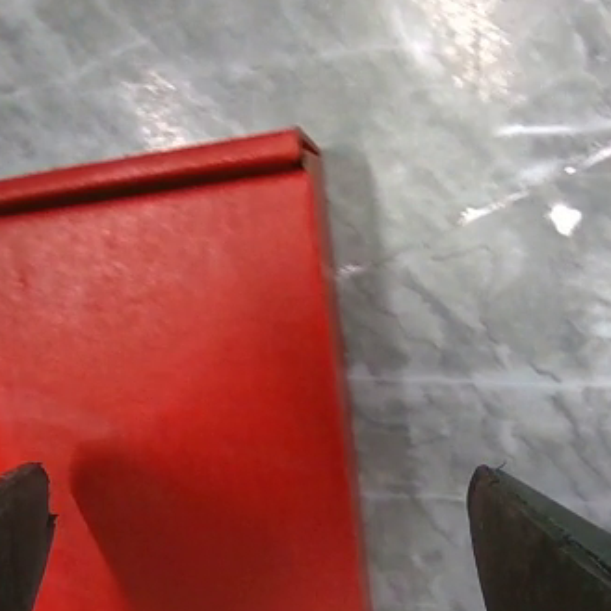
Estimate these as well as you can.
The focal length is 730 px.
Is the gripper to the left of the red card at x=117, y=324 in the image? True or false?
false
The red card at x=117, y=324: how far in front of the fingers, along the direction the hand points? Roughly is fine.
0.03 meters
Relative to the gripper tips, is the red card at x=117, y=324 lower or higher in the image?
higher
